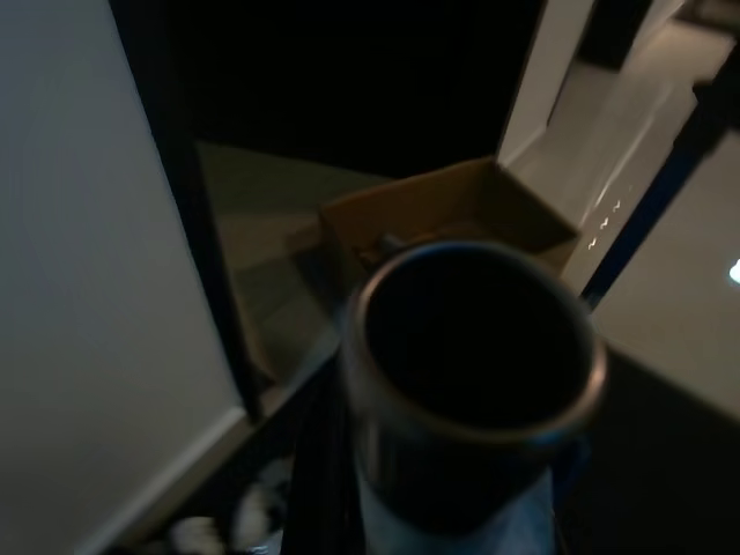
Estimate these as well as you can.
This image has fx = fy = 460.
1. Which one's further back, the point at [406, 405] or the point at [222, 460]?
the point at [222, 460]
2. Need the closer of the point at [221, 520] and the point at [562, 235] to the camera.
the point at [221, 520]
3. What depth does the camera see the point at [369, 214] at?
0.904 m
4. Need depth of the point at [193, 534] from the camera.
0.573 m
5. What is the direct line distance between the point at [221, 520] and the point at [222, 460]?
0.086 m
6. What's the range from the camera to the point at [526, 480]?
0.073 m
